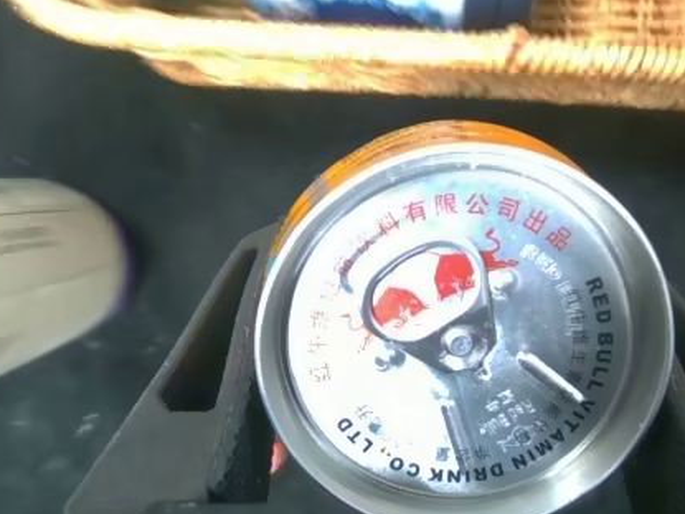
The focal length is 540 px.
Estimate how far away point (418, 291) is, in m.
0.08
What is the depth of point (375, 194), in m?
0.08
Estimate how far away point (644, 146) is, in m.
0.19
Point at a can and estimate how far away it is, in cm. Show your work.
Location: (467, 328)
Edges: (326, 486), (590, 179)
Apparent span = √((590 − 326)² + (486 − 179)²) = 405 px
True span ≈ 6.3 cm
Distance = focal length × true span / apparent span = 540 × 6.3 / 405 = 8.4 cm
